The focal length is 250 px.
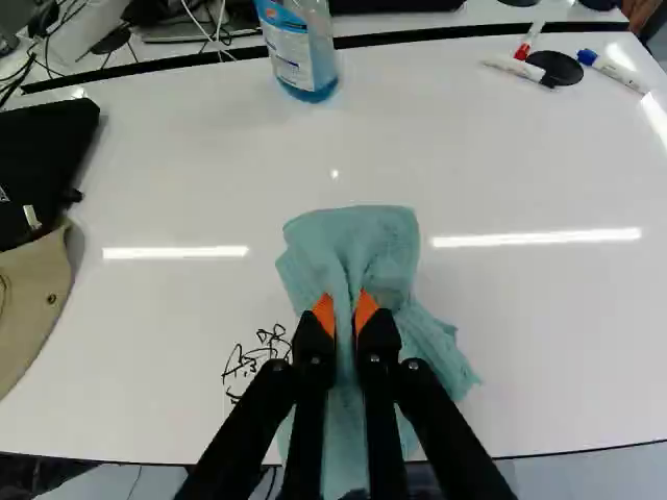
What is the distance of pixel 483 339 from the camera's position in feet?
0.824

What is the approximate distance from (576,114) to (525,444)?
0.437 m

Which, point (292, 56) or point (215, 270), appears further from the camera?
point (292, 56)

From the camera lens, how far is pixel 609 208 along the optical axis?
29.4 centimetres

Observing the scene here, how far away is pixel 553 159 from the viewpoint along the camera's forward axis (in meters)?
0.325

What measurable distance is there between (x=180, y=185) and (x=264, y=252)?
171 millimetres

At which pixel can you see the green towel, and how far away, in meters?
(349, 245), 0.161 meters

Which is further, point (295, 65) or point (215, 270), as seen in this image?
point (295, 65)

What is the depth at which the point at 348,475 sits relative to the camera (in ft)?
0.508

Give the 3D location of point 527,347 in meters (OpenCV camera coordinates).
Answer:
(0.185, 0.089, 0.245)

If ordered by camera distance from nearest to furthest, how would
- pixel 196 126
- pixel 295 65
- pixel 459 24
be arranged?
pixel 295 65
pixel 196 126
pixel 459 24

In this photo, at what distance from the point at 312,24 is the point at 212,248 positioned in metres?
0.304

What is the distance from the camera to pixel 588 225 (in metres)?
0.288

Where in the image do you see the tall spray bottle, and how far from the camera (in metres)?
[301,53], 0.329 metres

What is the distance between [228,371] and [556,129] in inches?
20.56

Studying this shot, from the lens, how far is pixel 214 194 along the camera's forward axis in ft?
1.123

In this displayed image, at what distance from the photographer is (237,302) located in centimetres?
28.3

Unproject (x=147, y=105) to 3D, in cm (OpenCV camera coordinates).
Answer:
(-33.6, -26.3, 41.9)

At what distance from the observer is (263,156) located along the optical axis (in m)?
0.361
